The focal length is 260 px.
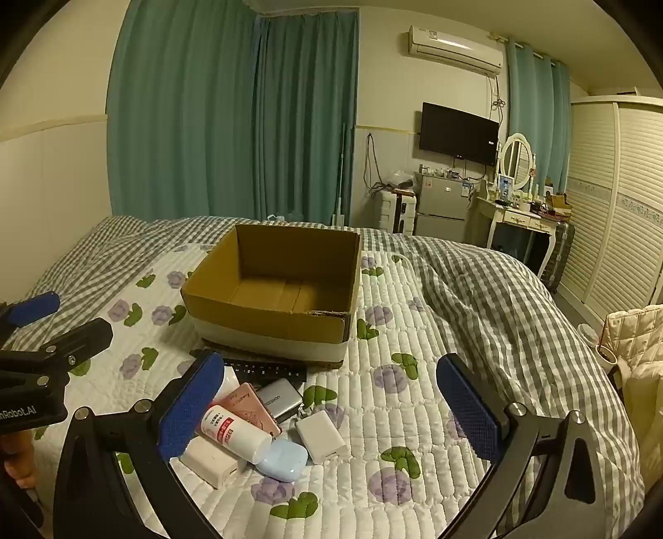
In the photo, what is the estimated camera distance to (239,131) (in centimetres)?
178.1

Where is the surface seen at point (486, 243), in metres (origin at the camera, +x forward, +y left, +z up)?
(1.815, -1.278, 0.289)

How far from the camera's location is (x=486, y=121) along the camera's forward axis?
5.263 feet

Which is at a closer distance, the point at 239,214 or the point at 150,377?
the point at 150,377

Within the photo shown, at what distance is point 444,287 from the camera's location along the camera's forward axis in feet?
1.385

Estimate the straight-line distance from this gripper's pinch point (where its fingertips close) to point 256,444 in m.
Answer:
0.136

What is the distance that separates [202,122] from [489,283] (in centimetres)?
172.6

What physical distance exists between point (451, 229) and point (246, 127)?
1.927 metres

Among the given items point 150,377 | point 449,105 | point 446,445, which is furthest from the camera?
point 449,105

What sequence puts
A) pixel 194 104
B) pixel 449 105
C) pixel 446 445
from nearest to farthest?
pixel 446 445
pixel 194 104
pixel 449 105

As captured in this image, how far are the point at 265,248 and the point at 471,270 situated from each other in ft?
1.228

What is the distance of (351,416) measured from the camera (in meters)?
0.264

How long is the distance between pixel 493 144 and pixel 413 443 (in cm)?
239.0

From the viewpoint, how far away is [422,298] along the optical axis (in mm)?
432

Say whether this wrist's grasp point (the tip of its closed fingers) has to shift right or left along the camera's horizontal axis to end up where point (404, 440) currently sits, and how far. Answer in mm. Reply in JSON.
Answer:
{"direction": "right", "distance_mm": 78}

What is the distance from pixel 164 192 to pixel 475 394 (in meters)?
1.536

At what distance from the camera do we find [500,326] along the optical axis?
0.998 feet

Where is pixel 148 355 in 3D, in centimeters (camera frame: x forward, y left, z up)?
(28.4, 25.9, -10.9)

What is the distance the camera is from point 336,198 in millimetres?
2262

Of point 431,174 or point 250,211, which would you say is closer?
point 431,174

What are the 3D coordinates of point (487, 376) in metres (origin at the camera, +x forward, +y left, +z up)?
(0.268, -0.202, -0.126)

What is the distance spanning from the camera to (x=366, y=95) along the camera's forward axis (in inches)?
70.04

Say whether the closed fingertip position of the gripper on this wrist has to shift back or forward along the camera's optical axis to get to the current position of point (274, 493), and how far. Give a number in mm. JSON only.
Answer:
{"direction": "forward", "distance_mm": 38}

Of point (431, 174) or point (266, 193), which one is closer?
point (431, 174)

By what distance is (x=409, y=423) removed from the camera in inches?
9.46

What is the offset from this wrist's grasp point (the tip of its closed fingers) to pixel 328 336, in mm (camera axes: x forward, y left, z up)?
(157, 4, -29)

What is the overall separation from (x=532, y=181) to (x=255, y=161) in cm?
259.5
